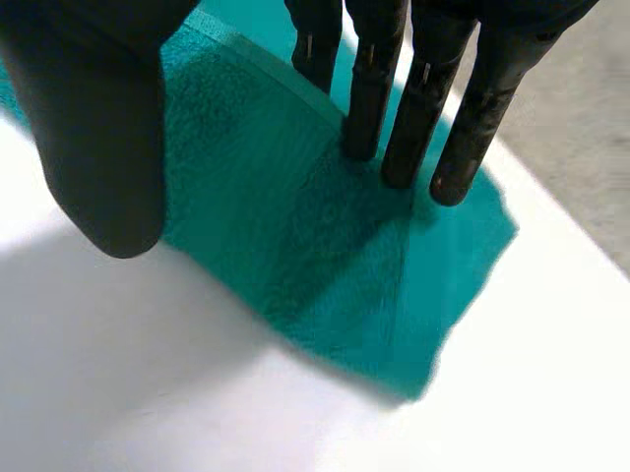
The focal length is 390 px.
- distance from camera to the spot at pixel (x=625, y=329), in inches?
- 16.3 inches.
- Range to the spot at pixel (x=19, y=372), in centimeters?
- About 10.1 centimeters from the camera.
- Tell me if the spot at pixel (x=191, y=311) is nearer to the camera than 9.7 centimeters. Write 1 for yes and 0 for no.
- 0
